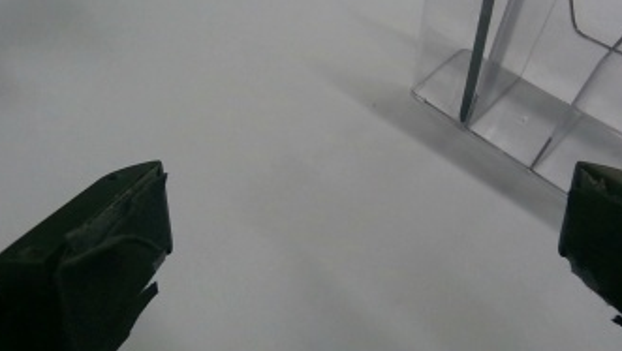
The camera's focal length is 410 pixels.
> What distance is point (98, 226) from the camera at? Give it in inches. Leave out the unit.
2.7
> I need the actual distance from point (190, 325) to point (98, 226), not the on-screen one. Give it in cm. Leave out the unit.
13.9
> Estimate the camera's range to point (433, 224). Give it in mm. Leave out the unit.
206
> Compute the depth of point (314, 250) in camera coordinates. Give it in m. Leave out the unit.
0.204
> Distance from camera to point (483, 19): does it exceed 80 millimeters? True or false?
True.
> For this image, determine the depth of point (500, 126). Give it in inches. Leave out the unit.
8.8
